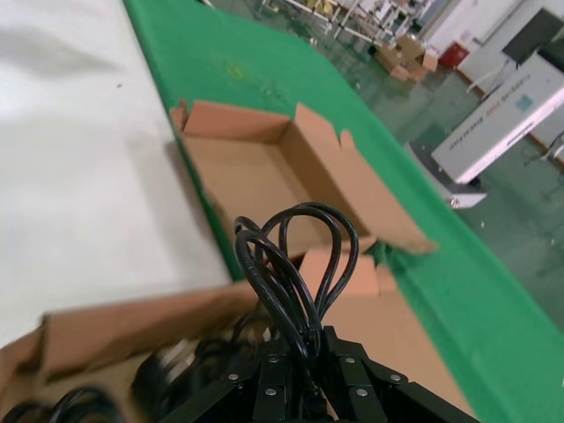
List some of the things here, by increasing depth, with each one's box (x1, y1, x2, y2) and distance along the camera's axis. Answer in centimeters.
- open cardboard box: [0, 249, 471, 423], 24.6 cm
- open cardboard box: [171, 100, 435, 257], 51.4 cm
- black monitor: [502, 8, 564, 64], 536.5 cm
- red box: [439, 42, 470, 70], 612.9 cm

